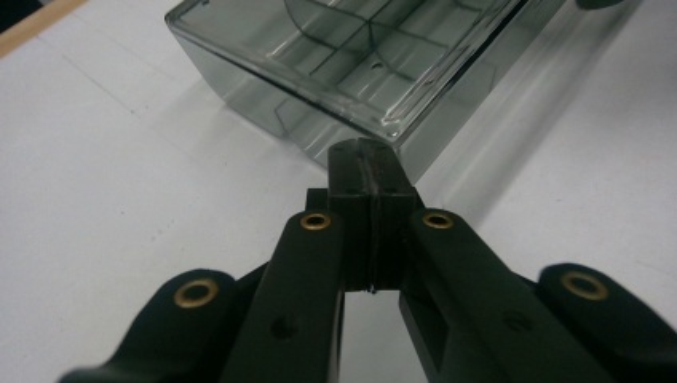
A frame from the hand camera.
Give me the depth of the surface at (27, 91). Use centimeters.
Around 23 cm.

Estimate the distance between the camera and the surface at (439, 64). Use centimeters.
Around 10 cm.

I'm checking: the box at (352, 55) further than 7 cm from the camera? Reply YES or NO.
YES.

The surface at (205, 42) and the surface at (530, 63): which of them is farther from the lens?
The surface at (530, 63).

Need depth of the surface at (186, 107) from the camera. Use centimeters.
Around 19 cm.

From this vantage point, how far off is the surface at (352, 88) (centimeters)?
Around 17 cm.

